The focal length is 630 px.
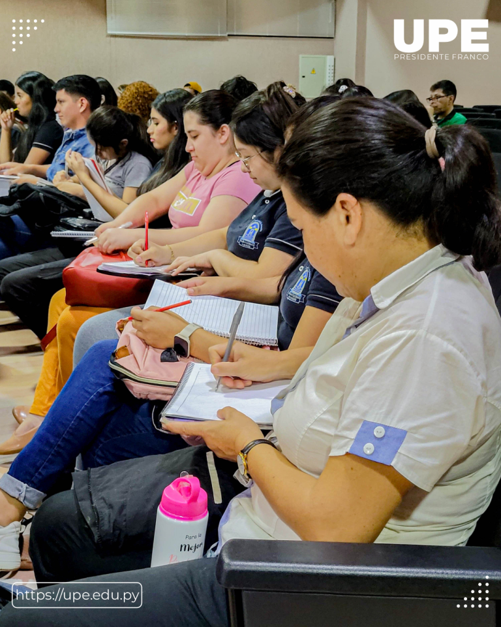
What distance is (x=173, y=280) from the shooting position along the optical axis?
205 centimetres

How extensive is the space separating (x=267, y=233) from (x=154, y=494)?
101 cm

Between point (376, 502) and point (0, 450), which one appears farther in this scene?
point (0, 450)

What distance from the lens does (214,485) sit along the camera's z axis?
1.14 metres

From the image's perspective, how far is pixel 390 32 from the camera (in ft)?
24.1

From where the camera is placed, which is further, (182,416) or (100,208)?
(100,208)

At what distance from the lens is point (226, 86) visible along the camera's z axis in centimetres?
324

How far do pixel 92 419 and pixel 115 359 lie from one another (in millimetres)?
150

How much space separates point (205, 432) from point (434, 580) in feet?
1.62

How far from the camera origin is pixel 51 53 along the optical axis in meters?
7.74

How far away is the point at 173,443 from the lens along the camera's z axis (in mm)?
1426

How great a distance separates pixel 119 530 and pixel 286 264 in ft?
3.11

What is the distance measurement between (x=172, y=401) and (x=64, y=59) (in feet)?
25.1

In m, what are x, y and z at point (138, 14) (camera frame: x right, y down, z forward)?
(-1.39, -3.71, 7.82)

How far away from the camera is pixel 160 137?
297 cm

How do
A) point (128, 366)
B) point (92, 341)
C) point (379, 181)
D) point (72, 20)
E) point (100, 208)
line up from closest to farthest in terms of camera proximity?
point (379, 181) → point (128, 366) → point (92, 341) → point (100, 208) → point (72, 20)

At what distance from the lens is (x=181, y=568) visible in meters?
0.95

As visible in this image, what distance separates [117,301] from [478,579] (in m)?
1.57

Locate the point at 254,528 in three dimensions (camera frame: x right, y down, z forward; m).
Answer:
(0.01, 0.33, 0.96)

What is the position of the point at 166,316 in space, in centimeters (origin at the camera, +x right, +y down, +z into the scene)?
(-21, 1, 156)

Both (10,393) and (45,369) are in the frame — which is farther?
(10,393)

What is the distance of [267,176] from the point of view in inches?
74.1

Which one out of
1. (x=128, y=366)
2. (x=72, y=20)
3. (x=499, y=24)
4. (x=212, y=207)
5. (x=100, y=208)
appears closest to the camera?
(x=128, y=366)
